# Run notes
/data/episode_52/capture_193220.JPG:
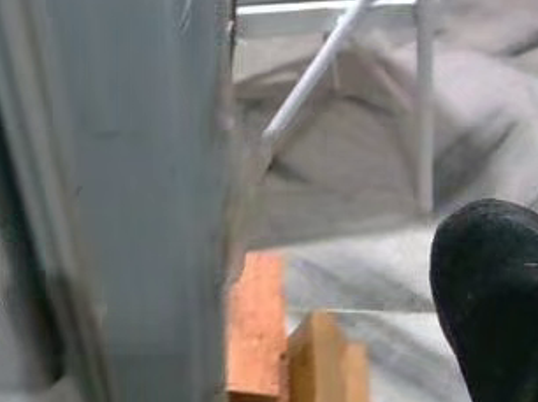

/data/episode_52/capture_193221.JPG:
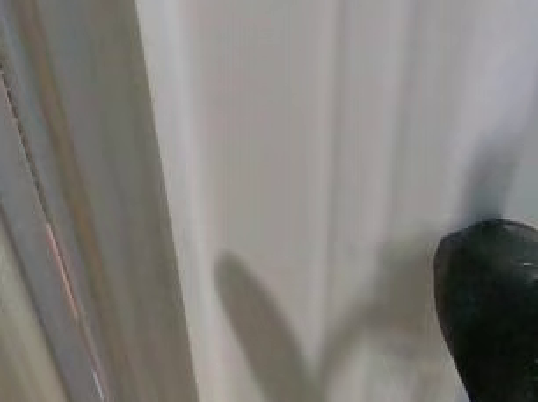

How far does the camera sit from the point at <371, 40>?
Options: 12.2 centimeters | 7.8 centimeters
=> 12.2 centimeters
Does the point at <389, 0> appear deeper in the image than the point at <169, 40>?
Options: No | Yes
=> No
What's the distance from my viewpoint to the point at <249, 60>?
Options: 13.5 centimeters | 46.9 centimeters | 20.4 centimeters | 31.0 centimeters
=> 13.5 centimeters
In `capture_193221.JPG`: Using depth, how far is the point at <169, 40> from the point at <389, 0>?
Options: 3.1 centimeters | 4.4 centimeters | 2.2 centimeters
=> 4.4 centimeters
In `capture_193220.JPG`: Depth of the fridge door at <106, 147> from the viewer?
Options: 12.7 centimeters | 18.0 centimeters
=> 12.7 centimeters
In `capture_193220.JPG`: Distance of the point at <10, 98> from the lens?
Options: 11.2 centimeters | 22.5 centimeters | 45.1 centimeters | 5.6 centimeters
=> 11.2 centimeters
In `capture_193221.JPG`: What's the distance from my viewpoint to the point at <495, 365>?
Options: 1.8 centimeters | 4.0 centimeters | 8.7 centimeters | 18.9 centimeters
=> 8.7 centimeters
